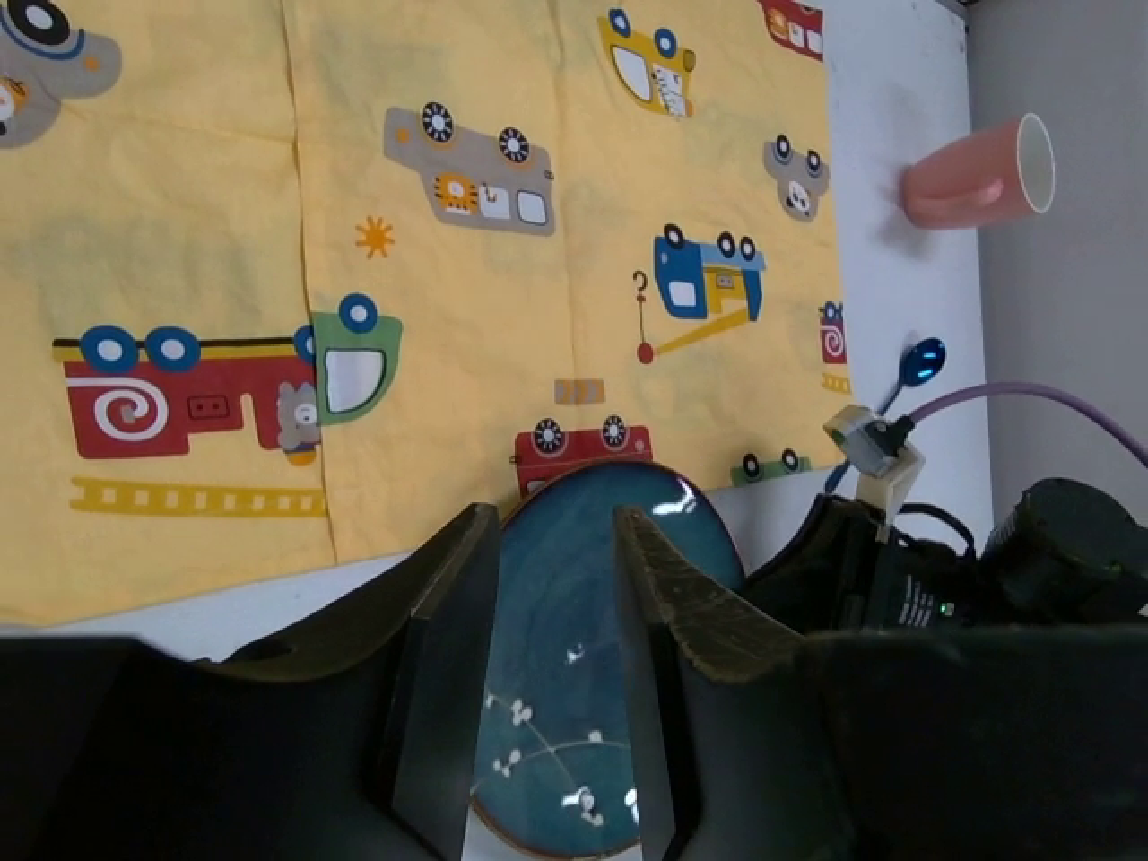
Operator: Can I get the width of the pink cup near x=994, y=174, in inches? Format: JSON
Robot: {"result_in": 3.0}
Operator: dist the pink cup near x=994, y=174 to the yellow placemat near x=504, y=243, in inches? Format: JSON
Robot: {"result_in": 17.4}
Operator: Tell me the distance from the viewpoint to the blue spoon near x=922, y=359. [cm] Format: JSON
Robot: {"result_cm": 62.9}
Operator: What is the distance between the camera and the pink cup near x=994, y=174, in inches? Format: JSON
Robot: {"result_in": 22.4}
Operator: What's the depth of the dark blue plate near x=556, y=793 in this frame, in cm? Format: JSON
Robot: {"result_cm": 36.8}
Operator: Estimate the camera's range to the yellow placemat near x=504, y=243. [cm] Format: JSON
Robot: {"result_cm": 37.2}
